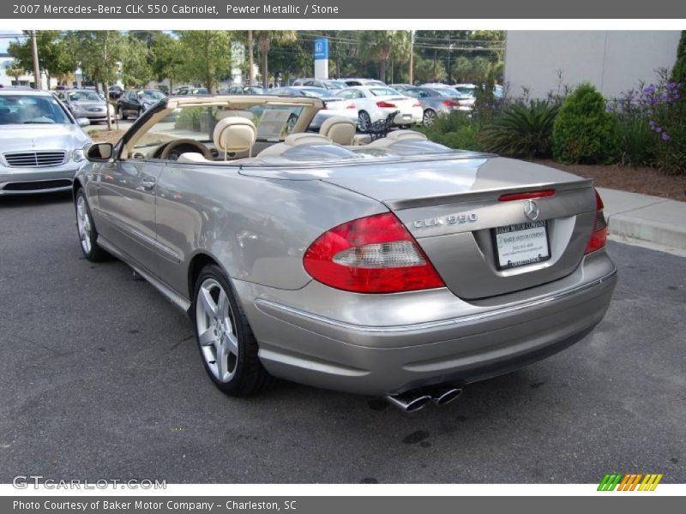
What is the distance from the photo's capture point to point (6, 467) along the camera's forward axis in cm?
279

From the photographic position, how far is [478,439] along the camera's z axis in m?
3.03

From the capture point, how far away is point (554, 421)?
10.5 feet

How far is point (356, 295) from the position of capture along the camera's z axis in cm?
261

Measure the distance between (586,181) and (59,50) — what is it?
114 feet

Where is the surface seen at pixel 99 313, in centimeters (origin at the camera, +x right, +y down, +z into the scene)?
(-181, 42, 473)

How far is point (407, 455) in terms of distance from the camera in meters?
2.90

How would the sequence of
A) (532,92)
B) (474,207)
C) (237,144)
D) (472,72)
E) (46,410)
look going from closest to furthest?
1. (474,207)
2. (46,410)
3. (237,144)
4. (532,92)
5. (472,72)

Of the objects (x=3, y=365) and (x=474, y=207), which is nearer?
(x=474, y=207)

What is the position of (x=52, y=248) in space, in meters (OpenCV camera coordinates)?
(-3.04, -0.09, 6.65)

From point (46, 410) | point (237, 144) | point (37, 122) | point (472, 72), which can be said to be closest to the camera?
point (46, 410)

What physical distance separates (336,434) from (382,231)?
3.55 feet

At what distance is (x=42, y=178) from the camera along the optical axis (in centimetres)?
891

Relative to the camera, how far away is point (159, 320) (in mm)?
4562

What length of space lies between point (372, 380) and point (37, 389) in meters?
2.04

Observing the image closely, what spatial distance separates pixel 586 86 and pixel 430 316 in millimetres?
9223

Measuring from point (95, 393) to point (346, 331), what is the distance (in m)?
1.69

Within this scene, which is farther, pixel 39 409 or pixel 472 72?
pixel 472 72

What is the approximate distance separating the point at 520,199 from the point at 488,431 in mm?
1134

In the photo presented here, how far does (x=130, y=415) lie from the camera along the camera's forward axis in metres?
3.24

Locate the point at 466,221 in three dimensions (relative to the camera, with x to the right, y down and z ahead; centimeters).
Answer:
(53, -15, 273)

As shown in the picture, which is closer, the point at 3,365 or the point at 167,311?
the point at 3,365

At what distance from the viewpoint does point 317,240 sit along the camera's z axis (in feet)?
8.88
